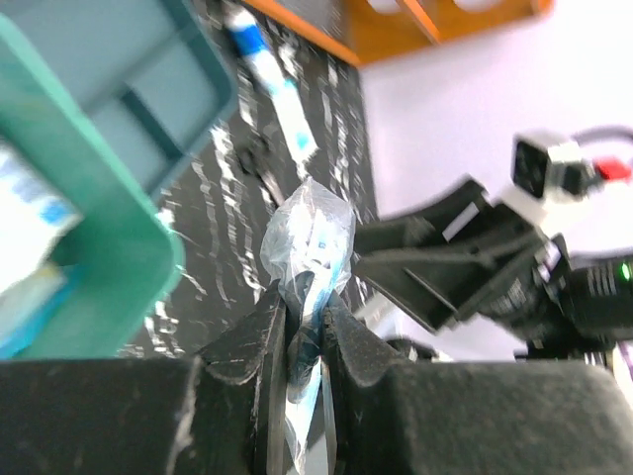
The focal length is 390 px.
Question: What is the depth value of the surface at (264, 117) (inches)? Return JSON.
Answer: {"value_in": 19.1}

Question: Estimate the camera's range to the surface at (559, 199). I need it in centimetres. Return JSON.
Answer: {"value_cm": 27.2}

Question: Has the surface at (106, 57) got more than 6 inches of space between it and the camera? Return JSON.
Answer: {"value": true}

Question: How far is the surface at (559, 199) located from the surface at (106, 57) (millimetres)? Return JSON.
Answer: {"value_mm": 367}

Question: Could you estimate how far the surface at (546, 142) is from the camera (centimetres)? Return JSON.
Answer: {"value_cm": 27.0}

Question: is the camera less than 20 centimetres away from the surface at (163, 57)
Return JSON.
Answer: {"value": false}

